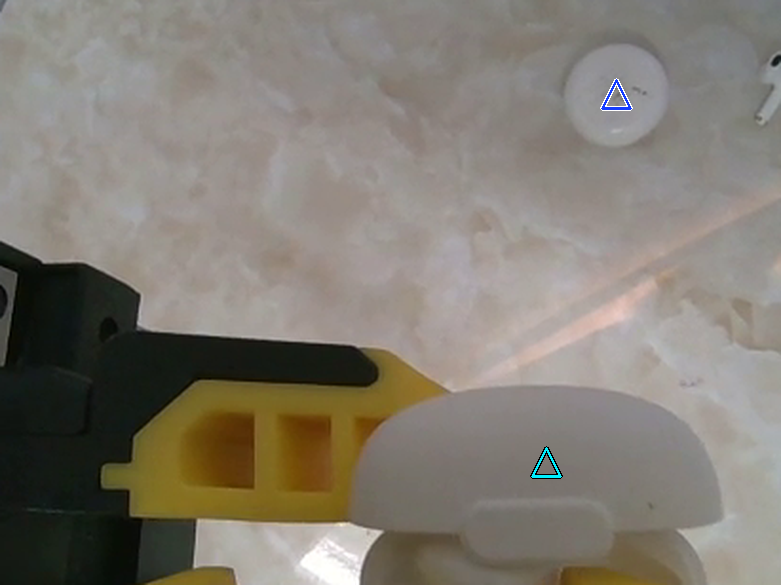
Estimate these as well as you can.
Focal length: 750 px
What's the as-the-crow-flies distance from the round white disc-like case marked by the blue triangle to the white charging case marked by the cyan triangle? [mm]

About 312 mm.

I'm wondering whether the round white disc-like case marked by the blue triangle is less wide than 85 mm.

Yes.

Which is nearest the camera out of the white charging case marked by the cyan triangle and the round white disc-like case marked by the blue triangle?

The white charging case.

